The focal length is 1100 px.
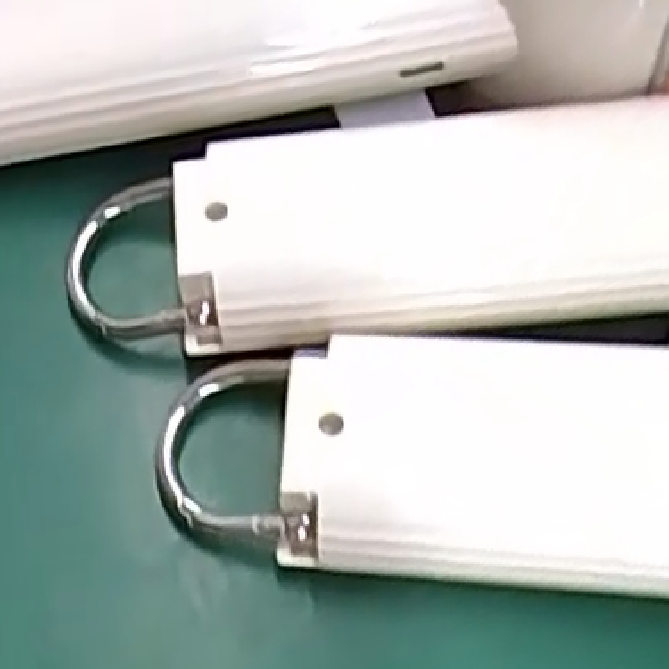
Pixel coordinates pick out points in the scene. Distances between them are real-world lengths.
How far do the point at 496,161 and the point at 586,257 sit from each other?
2.5cm

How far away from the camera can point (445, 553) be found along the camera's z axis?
18.4cm

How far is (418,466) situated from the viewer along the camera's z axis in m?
0.19

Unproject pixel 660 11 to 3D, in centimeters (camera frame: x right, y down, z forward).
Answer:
(5.8, -5.7, 19.6)

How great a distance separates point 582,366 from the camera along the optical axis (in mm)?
194

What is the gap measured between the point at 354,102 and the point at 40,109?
6.3 centimetres

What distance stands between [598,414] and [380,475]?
0.04 m

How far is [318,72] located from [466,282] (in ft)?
0.17

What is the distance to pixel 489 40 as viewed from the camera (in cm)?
21.5

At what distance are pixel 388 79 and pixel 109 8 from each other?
0.06 m

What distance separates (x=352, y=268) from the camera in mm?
196

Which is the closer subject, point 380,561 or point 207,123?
point 380,561

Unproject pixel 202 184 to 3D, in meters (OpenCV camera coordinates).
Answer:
(-0.024, -0.028, 0.201)

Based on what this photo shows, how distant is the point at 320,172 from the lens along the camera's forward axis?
0.21 m

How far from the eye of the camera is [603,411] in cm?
19.1

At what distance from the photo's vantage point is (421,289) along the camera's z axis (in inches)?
7.82

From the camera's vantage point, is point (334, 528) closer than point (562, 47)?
Yes

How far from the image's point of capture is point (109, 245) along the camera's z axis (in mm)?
226

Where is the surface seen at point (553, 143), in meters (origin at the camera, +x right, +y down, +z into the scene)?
(0.041, -0.036, 0.209)

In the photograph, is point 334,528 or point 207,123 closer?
point 334,528
